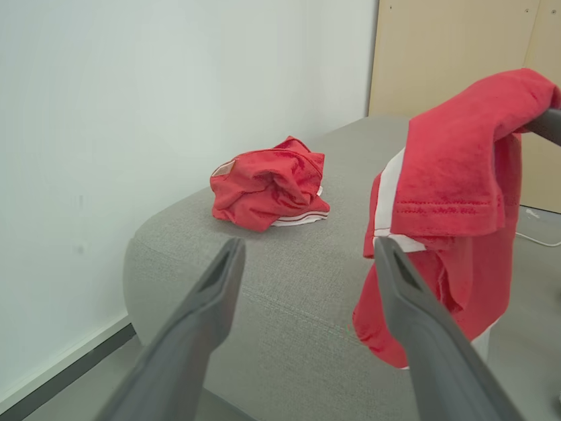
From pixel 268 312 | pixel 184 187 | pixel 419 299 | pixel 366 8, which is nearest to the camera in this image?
pixel 419 299

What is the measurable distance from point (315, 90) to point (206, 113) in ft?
1.726

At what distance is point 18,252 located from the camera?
0.536 m

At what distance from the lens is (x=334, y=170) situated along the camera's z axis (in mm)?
697

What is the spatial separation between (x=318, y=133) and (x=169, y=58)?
697mm

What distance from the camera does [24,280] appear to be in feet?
1.806

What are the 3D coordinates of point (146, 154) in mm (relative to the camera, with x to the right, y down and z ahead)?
(-271, -114, 694)

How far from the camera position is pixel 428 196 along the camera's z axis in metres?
0.194

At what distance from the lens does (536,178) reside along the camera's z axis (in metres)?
1.297

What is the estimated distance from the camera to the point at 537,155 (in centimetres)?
126.3

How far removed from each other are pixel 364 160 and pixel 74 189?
590mm

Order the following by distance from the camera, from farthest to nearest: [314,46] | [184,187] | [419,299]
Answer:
[314,46], [184,187], [419,299]

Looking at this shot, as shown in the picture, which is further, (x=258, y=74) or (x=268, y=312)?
(x=258, y=74)

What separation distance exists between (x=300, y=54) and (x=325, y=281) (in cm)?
86.5

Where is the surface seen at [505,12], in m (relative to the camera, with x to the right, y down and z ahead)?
(0.837, -0.743, 1.156)

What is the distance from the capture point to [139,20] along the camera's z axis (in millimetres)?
619

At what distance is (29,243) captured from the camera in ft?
1.794

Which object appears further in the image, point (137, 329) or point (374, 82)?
point (374, 82)

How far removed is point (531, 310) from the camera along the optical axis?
2.654ft

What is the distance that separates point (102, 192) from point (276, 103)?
0.571m

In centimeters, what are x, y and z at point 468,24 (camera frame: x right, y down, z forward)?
(72.9, -72.7, 122.9)

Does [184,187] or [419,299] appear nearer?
[419,299]

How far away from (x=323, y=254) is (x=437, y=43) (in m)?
1.274
